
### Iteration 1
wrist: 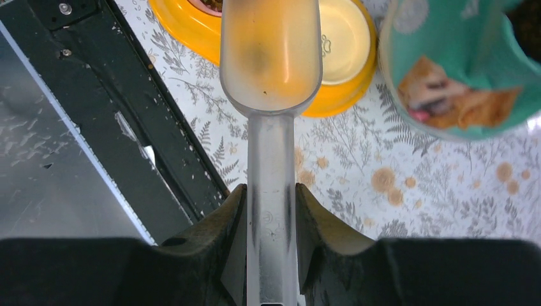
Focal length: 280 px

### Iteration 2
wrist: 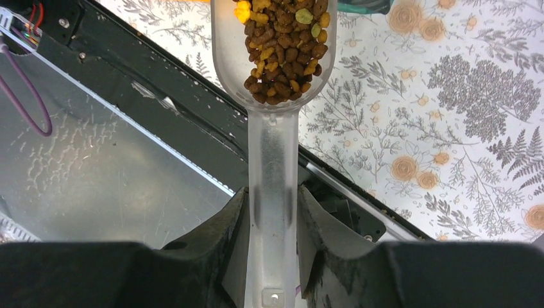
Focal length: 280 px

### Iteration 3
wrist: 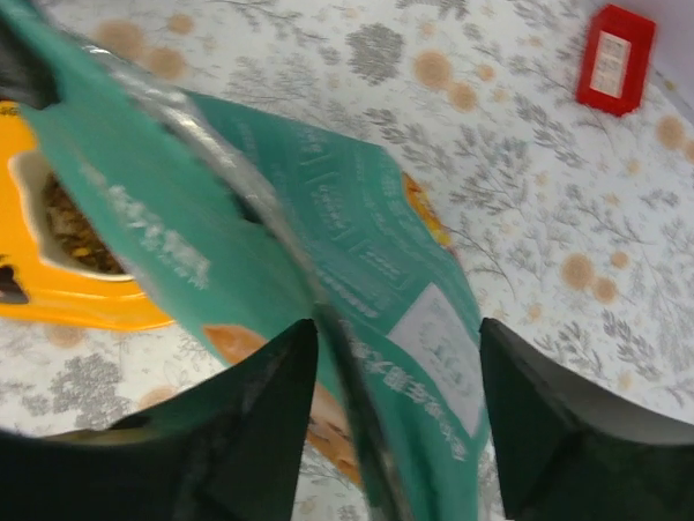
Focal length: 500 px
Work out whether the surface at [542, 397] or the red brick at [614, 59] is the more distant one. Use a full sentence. Measured from the camera, the farther of the surface at [542, 397] and the red brick at [614, 59] is the red brick at [614, 59].
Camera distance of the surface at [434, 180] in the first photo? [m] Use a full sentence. The surface at [434, 180] in the first photo sits 0.504 meters from the camera.
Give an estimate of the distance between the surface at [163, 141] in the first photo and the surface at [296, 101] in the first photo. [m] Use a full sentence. The segment joining the surface at [163, 141] in the first photo and the surface at [296, 101] in the first photo has a length of 0.315 meters.
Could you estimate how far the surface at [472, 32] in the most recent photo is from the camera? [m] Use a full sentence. The range from the camera to the surface at [472, 32] in the most recent photo is 0.509 meters.
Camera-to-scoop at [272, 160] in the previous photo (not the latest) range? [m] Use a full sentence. The scoop at [272, 160] in the previous photo (not the latest) sits 0.128 meters from the camera.
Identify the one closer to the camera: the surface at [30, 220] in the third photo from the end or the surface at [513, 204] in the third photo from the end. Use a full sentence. Of the two, the surface at [30, 220] in the third photo from the end and the surface at [513, 204] in the third photo from the end, the one nearest the camera is the surface at [30, 220] in the third photo from the end.
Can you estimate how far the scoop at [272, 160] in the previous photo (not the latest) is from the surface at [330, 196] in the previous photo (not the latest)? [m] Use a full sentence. distance from the surface at [330, 196] in the previous photo (not the latest) to the scoop at [272, 160] in the previous photo (not the latest) is roughly 0.314 meters
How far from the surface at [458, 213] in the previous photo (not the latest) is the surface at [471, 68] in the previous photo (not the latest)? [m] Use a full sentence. The 3D distance between the surface at [471, 68] in the previous photo (not the latest) and the surface at [458, 213] in the previous photo (not the latest) comes to 0.222 meters.
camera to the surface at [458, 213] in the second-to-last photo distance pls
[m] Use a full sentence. Relative to the camera, the surface at [458, 213] in the second-to-last photo sits at a depth of 0.437 meters.
